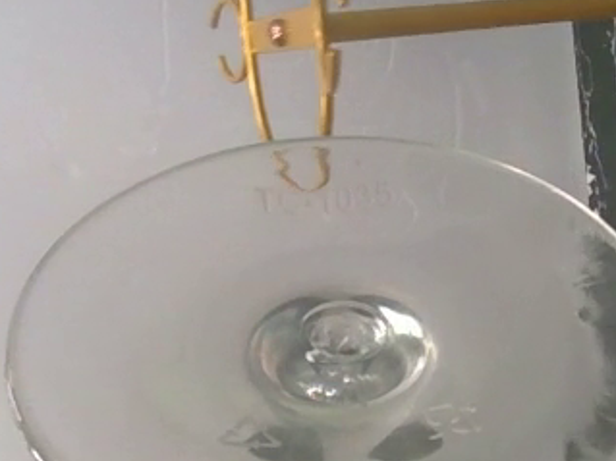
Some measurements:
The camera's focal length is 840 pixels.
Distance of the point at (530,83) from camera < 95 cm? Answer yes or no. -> yes
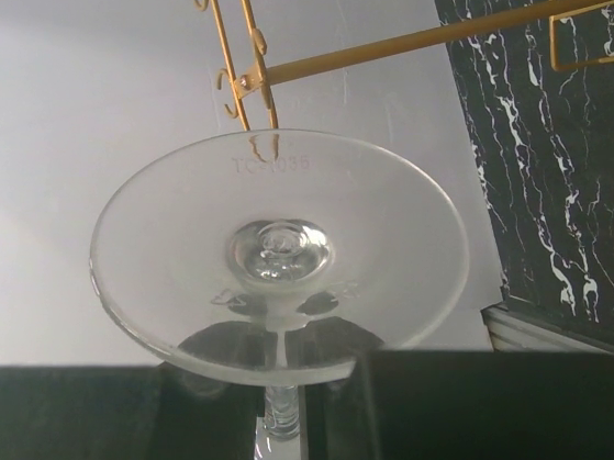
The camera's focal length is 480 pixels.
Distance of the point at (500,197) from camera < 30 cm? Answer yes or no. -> no
